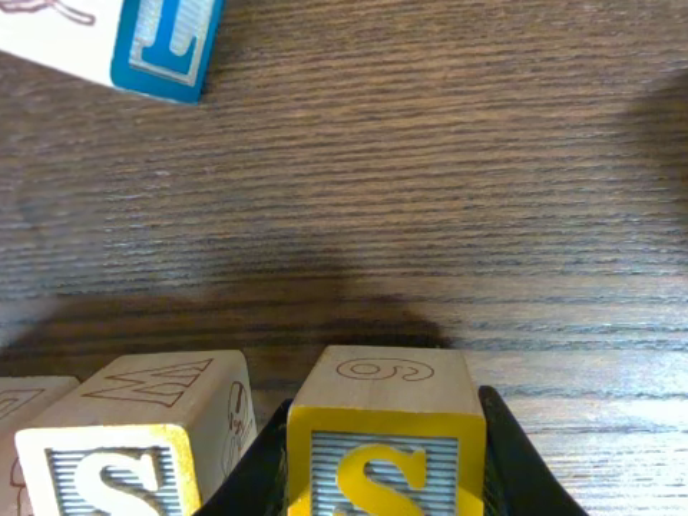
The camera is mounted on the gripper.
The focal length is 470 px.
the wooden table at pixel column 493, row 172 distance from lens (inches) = 3.7
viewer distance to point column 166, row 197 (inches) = 4.1
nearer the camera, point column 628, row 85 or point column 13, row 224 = point column 628, row 85
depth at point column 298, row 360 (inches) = 4.3
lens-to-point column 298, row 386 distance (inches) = 4.3
